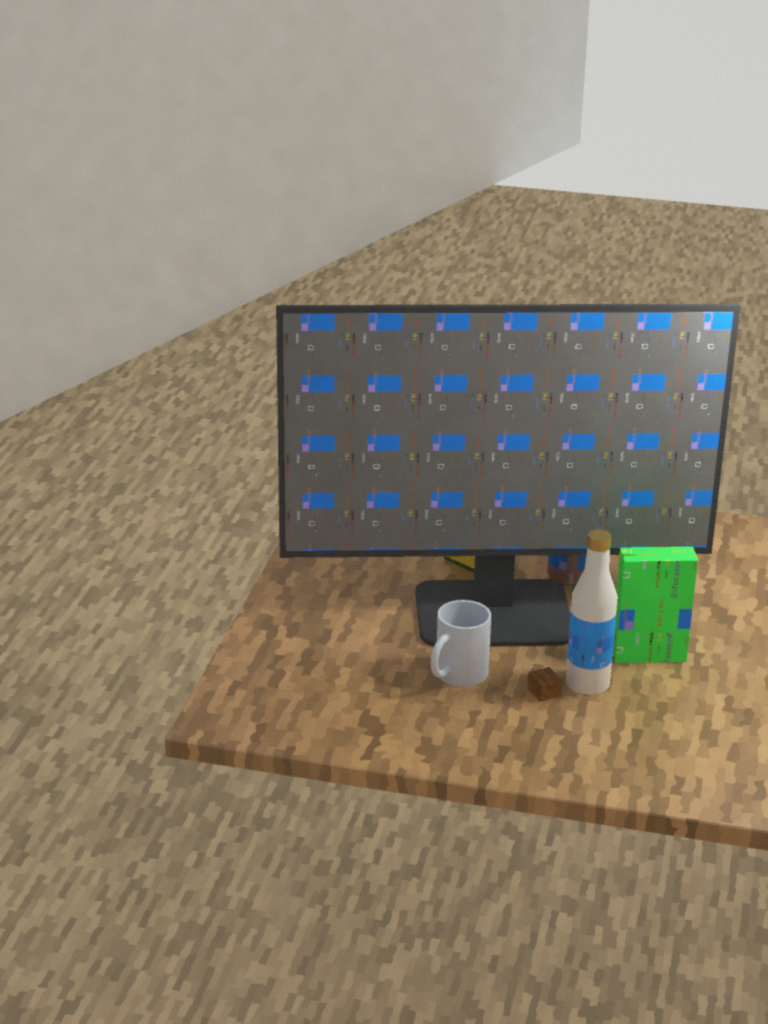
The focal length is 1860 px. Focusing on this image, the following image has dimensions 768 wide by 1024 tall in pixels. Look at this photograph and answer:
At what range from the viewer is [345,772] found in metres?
2.369

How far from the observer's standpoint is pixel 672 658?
8.479 ft

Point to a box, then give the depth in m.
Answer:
[654, 604], 2.540 m

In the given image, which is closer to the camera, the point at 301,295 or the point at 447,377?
the point at 447,377

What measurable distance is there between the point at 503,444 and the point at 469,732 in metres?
0.402

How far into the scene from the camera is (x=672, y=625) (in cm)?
255.8

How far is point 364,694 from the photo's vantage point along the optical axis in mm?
2507

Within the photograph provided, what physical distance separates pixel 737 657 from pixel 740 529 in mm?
372

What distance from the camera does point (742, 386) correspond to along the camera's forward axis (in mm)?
5562

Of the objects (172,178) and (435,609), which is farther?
(172,178)

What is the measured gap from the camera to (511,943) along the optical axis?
3.417 meters

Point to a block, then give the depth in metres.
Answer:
[544, 684], 2.488 metres

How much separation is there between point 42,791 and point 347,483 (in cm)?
151.1

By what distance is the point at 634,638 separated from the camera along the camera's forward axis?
256.5 centimetres

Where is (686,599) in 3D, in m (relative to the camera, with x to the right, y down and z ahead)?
(0.413, 0.120, 2.538)

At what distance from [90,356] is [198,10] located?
41.87 inches

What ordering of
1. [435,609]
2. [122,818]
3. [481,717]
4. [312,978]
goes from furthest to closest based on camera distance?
[122,818]
[312,978]
[435,609]
[481,717]

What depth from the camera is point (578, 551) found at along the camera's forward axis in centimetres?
263.9

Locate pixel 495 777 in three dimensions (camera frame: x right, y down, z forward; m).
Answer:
(0.141, 0.336, 2.350)
